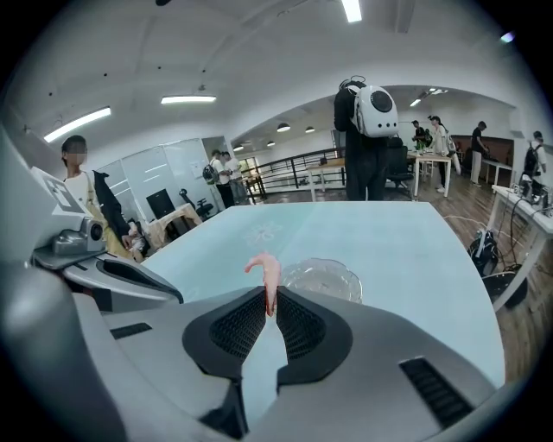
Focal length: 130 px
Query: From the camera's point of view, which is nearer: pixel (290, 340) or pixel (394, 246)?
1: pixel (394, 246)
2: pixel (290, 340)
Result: 2: pixel (290, 340)
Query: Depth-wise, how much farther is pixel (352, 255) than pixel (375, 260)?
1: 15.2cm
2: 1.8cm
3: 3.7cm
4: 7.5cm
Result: 3: 3.7cm
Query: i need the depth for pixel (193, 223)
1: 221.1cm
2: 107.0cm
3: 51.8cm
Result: 1: 221.1cm
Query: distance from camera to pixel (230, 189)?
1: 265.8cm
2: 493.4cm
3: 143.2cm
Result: 1: 265.8cm
